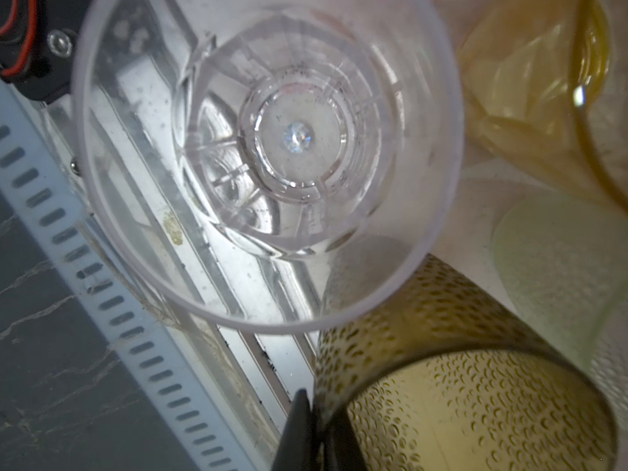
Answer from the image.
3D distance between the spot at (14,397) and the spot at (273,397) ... 0.17m
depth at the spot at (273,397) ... 0.20m
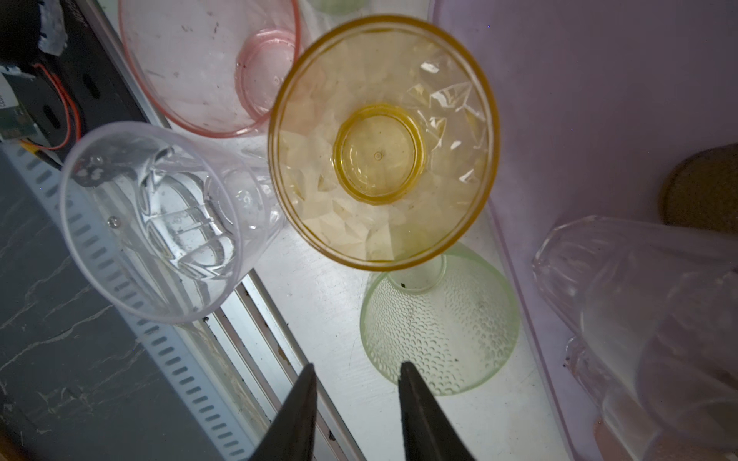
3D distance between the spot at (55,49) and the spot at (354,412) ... 0.34m
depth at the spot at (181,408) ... 0.25m
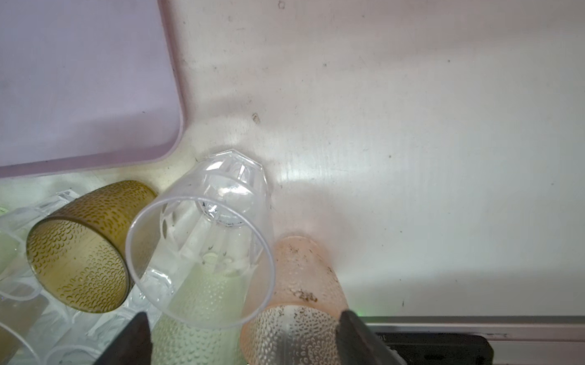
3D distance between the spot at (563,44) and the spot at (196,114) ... 0.23m
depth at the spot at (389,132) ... 0.21m
